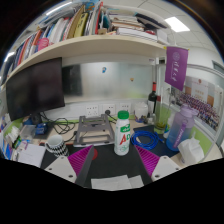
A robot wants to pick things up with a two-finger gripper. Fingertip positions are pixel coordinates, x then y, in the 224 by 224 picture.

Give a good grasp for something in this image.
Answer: [[114, 118], [131, 122]]

